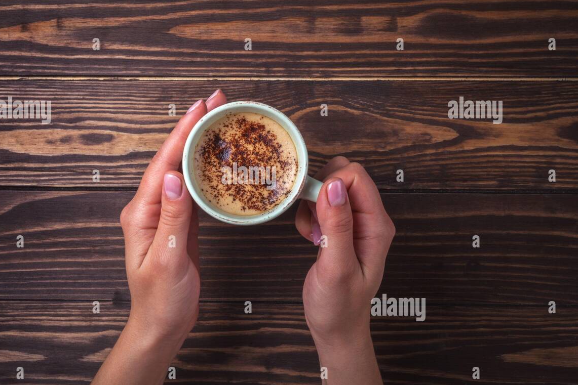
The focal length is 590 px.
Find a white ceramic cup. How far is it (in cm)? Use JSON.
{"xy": [301, 179], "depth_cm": 39.7}
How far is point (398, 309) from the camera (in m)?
0.487
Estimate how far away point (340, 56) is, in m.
0.486
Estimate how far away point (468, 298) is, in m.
0.490
